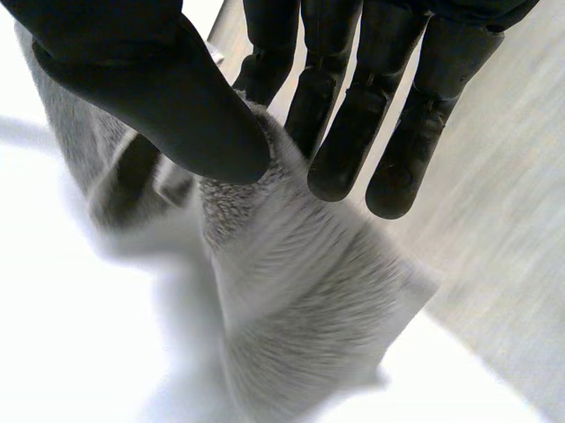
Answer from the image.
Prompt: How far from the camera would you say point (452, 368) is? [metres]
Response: Its depth is about 0.467 m.

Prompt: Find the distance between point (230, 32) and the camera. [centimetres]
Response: Maybe 83.4 cm.

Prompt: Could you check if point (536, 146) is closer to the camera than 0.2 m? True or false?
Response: False.

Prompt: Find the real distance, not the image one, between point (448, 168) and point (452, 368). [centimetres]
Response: That's roughly 30.4 cm.

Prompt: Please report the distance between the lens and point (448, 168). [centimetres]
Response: I'd say 57.0 cm.

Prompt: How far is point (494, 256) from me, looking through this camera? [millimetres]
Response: About 538 mm from the camera.

